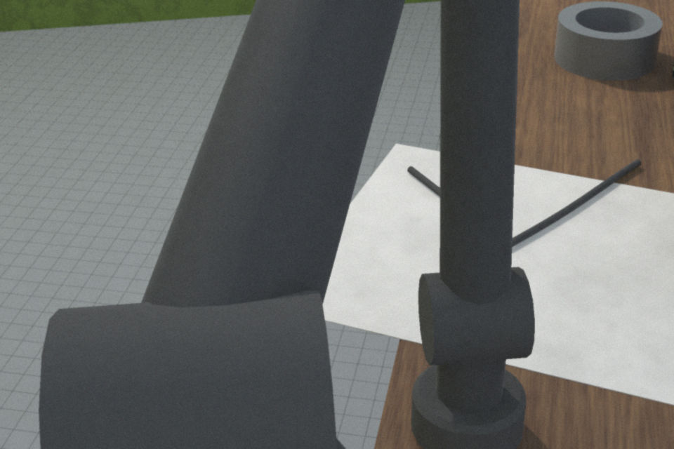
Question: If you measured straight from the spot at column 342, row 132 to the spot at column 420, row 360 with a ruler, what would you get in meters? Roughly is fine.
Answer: 0.51 m

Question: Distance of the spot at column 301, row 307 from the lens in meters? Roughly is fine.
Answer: 0.24 m

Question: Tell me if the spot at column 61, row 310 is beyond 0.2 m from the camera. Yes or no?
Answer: Yes

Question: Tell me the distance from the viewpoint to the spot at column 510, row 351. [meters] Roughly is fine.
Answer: 0.64 m

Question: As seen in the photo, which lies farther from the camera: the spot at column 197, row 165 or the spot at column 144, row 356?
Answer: The spot at column 197, row 165

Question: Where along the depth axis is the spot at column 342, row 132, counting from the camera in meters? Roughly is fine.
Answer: 0.28 m

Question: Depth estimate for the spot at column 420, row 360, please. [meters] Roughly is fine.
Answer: 0.77 m

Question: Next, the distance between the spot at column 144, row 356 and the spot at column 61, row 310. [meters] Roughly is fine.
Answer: 0.03 m

